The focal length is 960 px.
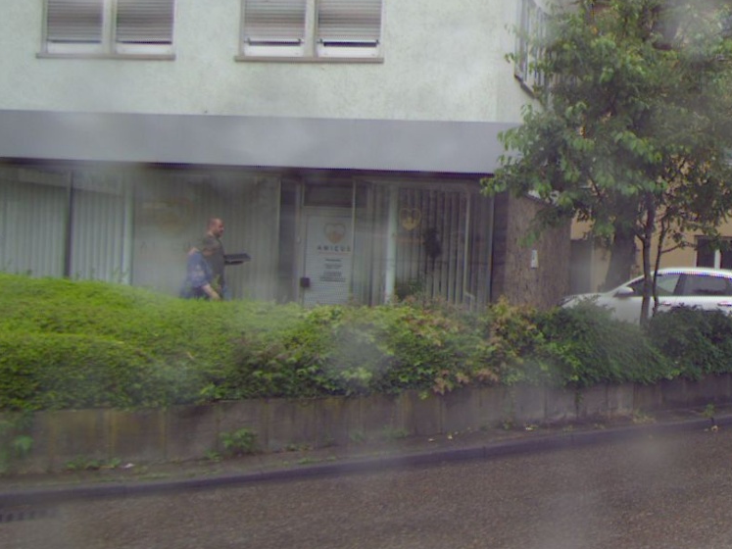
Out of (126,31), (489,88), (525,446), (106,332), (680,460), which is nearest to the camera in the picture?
(106,332)

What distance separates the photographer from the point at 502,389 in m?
9.41

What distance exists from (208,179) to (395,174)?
9.18ft

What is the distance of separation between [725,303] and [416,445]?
5383mm

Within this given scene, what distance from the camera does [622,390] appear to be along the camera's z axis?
10108mm

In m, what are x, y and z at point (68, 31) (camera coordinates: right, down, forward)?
(-4.43, -3.57, 16.06)

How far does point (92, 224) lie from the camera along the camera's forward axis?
632 inches

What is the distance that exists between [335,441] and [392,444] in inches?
19.6

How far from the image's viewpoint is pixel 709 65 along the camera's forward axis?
33.6ft

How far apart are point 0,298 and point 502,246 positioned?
8.30 metres

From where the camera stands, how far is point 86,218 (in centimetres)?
1609

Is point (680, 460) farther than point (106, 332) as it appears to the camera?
Yes

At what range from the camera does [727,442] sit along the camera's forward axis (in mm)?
10954

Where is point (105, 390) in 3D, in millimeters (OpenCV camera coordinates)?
(-1995, 884, 8197)

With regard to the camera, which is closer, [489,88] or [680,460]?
[680,460]

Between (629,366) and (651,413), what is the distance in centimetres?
55

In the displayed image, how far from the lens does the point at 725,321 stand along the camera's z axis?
11202 millimetres

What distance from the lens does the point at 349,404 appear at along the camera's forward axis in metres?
8.78

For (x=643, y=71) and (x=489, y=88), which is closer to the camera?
(x=643, y=71)

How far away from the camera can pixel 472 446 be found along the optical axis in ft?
29.1

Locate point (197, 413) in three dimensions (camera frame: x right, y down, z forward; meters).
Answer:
(-1.34, 1.10, 8.38)

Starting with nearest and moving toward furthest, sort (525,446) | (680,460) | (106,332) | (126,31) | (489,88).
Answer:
(106,332) → (525,446) → (680,460) → (489,88) → (126,31)

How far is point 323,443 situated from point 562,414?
8.32ft
